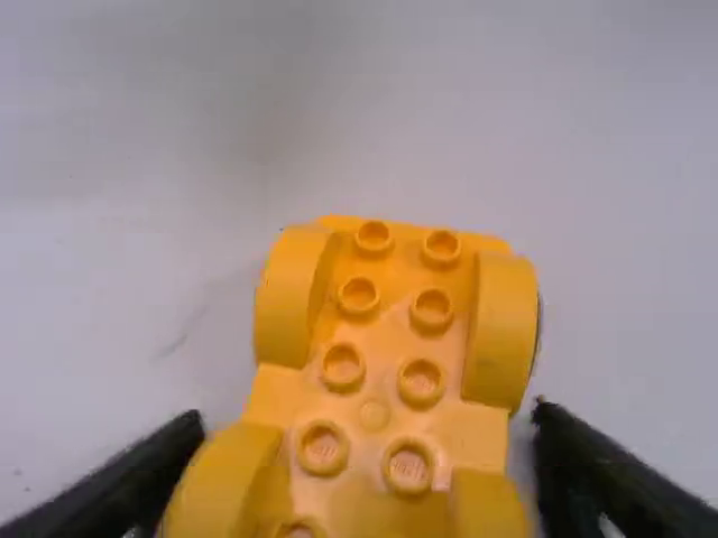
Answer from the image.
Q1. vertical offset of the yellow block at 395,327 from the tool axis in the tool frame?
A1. 22 millimetres up

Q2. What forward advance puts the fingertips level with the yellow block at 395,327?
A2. 7 millimetres

